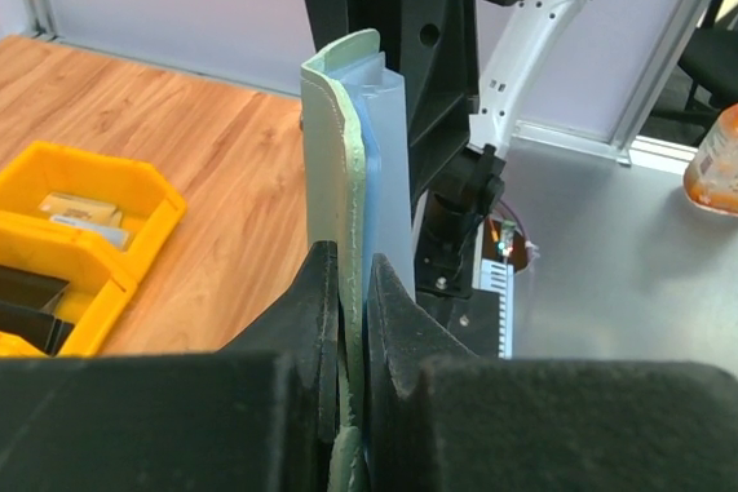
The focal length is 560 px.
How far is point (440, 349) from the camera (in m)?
0.08
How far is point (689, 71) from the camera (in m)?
2.16
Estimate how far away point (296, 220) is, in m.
0.69
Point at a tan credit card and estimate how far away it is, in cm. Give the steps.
Position in the image: (62, 204)
Edges: (42, 201), (119, 216)
Apparent size = √((119 − 42)² + (216 − 201)²) = 78 px
Actual size ≈ 9.2 cm
Distance = focal length × actual size / apparent size = 560 × 9.2 / 78 = 66.1 cm
